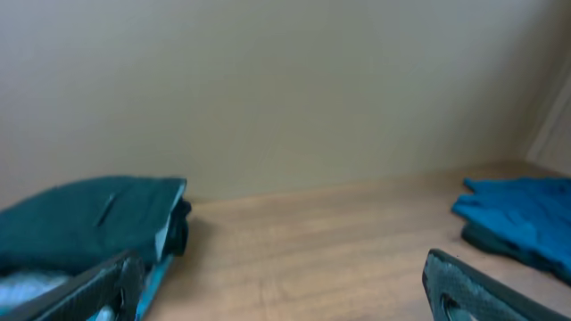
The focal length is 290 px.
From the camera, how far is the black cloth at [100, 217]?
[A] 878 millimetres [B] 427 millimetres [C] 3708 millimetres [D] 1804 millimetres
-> B
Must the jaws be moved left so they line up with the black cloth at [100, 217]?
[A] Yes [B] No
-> A
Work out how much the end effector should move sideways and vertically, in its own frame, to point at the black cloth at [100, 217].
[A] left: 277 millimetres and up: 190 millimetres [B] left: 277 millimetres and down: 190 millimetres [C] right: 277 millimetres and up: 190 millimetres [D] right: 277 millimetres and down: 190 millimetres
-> B
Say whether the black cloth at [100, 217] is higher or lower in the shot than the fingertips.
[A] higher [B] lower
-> A
